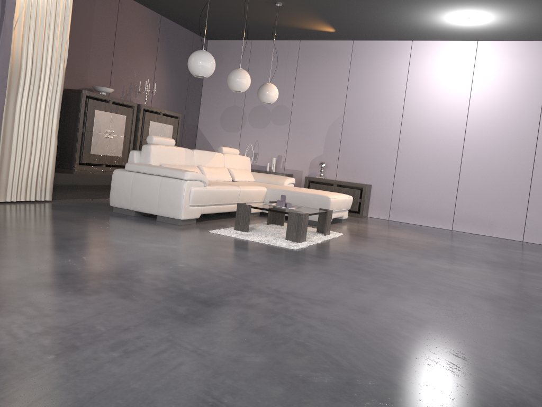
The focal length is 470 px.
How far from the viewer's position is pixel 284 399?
1.43 metres

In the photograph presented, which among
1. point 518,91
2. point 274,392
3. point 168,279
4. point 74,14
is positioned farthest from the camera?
point 518,91

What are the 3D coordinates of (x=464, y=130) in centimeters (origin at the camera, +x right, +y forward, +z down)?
(306, 739, -79)

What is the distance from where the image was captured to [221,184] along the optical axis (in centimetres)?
532

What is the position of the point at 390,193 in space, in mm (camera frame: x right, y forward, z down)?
(2006, 7846, 224)

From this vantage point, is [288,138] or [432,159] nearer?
[432,159]

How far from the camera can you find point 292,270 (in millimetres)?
3215

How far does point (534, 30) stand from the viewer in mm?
6566

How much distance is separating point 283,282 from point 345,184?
16.7ft

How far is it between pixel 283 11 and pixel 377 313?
568 cm

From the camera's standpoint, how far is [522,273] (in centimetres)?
421

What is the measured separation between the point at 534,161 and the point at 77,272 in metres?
6.74

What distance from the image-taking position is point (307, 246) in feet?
13.8

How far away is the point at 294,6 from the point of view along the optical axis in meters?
6.80

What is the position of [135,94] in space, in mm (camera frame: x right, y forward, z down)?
(-2233, 7741, -1414)

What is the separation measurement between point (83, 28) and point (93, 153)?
1.79 m

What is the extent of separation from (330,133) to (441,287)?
5309 millimetres

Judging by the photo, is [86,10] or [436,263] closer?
[436,263]

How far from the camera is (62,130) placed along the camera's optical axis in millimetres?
6402

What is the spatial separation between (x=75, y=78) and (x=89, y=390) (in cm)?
607

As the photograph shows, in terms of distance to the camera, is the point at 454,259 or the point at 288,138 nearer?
the point at 454,259

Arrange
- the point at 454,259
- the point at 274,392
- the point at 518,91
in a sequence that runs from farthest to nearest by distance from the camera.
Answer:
the point at 518,91 → the point at 454,259 → the point at 274,392

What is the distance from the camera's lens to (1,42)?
422 cm
